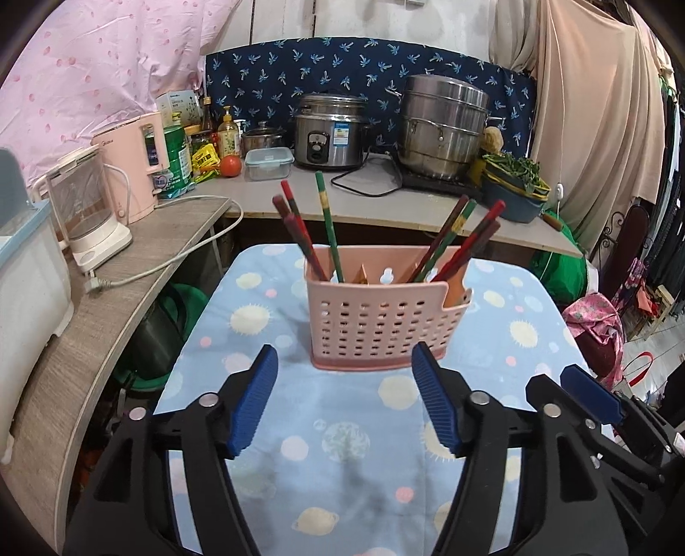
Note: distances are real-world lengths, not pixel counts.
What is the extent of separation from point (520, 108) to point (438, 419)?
4.109 feet

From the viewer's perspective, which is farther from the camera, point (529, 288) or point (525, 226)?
point (525, 226)

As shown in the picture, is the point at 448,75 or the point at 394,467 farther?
the point at 448,75

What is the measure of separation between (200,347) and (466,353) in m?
0.389

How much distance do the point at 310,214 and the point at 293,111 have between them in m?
0.689

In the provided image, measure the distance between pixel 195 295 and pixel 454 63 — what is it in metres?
1.263

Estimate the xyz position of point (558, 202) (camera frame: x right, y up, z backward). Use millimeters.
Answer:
(811, 285, -718)

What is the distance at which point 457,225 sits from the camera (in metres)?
0.251

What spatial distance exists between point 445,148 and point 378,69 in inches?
19.28

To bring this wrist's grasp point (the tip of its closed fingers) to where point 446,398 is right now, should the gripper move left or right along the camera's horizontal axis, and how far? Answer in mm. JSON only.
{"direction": "right", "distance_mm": 33}

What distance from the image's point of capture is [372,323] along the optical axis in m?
0.272

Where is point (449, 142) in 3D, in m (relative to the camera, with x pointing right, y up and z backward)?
(0.309, 0.392, -0.647)

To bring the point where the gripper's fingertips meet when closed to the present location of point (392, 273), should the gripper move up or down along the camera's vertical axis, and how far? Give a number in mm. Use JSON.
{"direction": "up", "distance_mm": 39}

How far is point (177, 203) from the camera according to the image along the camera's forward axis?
55.2 centimetres

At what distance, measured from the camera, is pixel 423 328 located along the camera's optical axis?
0.939 feet

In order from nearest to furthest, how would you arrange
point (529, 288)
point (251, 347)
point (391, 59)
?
point (251, 347), point (529, 288), point (391, 59)

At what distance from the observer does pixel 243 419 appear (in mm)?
69

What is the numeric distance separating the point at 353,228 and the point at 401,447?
1.676 feet

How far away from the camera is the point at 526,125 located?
782 millimetres

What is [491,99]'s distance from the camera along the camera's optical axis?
800 mm

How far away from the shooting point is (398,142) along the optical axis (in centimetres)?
77.3

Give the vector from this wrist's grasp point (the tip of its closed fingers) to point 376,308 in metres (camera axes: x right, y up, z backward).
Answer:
(0.032, 0.005, -0.125)

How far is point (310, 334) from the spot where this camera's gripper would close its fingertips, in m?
0.248

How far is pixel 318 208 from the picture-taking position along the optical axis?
1.980ft

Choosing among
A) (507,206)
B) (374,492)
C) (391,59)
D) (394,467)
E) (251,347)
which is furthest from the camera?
(391,59)

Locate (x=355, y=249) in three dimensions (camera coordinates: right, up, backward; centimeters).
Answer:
(1.3, 3.1, -28.6)

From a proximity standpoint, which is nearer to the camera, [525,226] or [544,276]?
[525,226]
